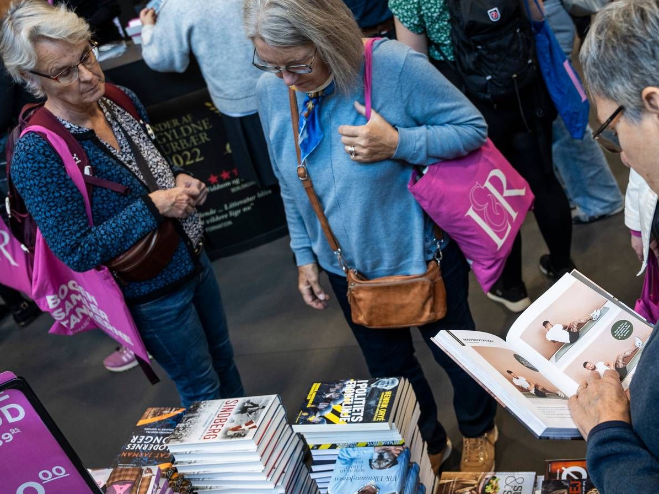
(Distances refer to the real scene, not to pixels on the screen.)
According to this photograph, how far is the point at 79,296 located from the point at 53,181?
60 centimetres

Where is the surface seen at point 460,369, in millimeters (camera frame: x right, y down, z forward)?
(434, 405, 2472)

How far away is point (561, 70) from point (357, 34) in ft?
4.01

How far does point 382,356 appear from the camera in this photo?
245cm

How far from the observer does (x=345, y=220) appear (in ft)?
6.95

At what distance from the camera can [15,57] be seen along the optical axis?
7.22 feet

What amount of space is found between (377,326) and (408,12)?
3.90 feet

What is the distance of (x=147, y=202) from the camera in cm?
234

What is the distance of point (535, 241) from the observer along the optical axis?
13.1 ft

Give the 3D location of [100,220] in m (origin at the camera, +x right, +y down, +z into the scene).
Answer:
(-0.68, -0.08, 2.32)

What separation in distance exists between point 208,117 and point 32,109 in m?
2.04

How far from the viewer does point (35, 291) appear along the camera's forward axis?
2562mm

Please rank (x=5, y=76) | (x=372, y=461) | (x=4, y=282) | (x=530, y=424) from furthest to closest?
(x=4, y=282) → (x=5, y=76) → (x=372, y=461) → (x=530, y=424)

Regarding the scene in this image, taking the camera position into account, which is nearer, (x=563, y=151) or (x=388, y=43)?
(x=388, y=43)

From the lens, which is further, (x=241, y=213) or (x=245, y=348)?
(x=241, y=213)

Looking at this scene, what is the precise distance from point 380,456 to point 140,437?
25.7 inches

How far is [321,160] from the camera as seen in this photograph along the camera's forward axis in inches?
80.7

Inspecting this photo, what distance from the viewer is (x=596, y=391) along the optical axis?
1.27 m

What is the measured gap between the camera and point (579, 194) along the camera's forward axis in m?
3.95

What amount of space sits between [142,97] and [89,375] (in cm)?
152

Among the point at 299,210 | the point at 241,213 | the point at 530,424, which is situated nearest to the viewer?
the point at 530,424

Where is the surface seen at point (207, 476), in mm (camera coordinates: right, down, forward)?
(-306, 581, 1955)

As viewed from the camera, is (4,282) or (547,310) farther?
(4,282)
